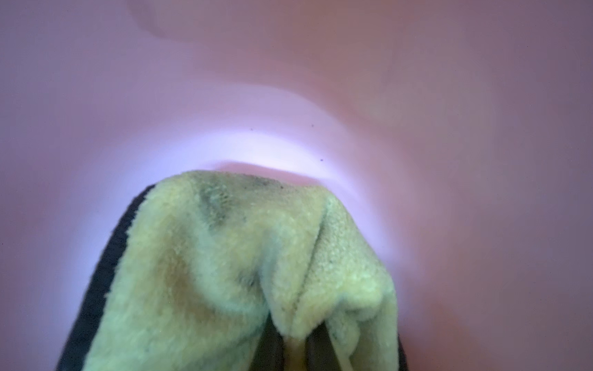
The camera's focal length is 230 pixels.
Give me the range from the camera to the point at (x=328, y=217). Roughly is fine. Answer in a sentence. -> The range from the camera to the point at (x=328, y=217) is 12 centimetres.
please estimate depth for the point at (x=148, y=202)
Roughly is fine. Answer in a sentence. -> Looking through the camera, the point at (x=148, y=202) is about 10 centimetres away.
What's the distance between the point at (x=148, y=202) and the point at (x=396, y=336)? Roughly is fine. Answer in a sentence. -> The estimated distance from the point at (x=396, y=336) to the point at (x=148, y=202) is 13 centimetres.
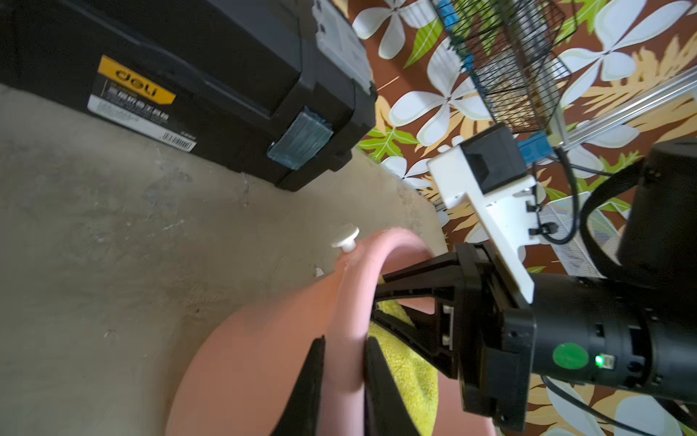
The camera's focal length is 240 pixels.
Give me the range from the camera to the yellow cloth @ (x=411, y=369). Roughly is fine. Answer in a sentence. -> The range from the camera to the yellow cloth @ (x=411, y=369) is 20 centimetres.
please estimate depth for the point at (x=308, y=230)
Roughly is fine. Answer in a sentence. -> Looking through the camera, the point at (x=308, y=230) is about 39 centimetres away.
What's the distance between the yellow cloth @ (x=411, y=369) and the black-and-yellow toolbox @ (x=189, y=75)? Roughly is fine. Answer in a sentence. -> The estimated distance from the black-and-yellow toolbox @ (x=189, y=75) to the yellow cloth @ (x=411, y=369) is 29 centimetres.
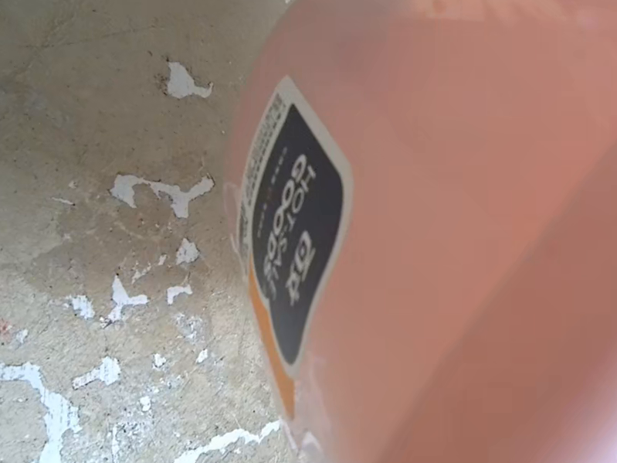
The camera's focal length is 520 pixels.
Give me the range from the camera to the dark label @ (x=300, y=226). Roughly is fine. Answer in a sentence. -> The range from the camera to the dark label @ (x=300, y=226) is 10 centimetres.
please estimate depth for the point at (x=226, y=412)
Roughly is fine. Answer in a sentence. -> Looking through the camera, the point at (x=226, y=412) is about 33 centimetres away.
What's the distance between the point at (x=108, y=281) and the dark label @ (x=300, y=226)? Roughly is fine. Answer in a sentence. -> The estimated distance from the dark label @ (x=300, y=226) to the point at (x=108, y=281) is 22 centimetres.
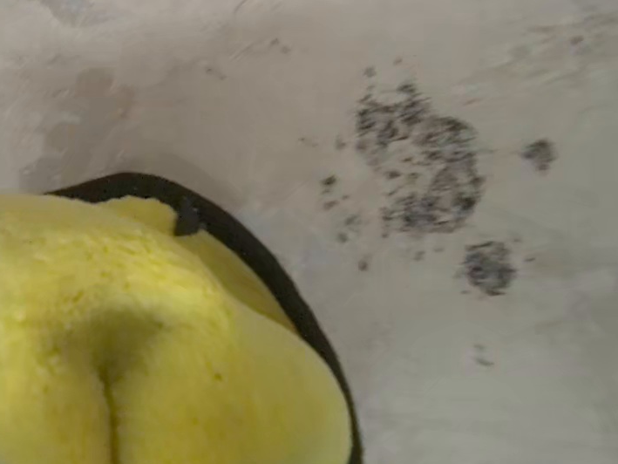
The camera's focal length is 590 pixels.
Give me the range from the camera to the point at (x=121, y=128). Roughly is fine. Answer in a sentence. -> The range from the camera to the point at (x=121, y=128) is 22 centimetres.
please estimate depth for the point at (x=260, y=3)
Roughly is fine. Answer in a sentence. -> Looking through the camera, the point at (x=260, y=3) is about 25 centimetres away.
What's the distance between the point at (x=507, y=449) and the point at (x=260, y=3)? Roughly is fine. Answer in a sentence. -> The estimated distance from the point at (x=260, y=3) to the point at (x=507, y=449) is 18 centimetres.
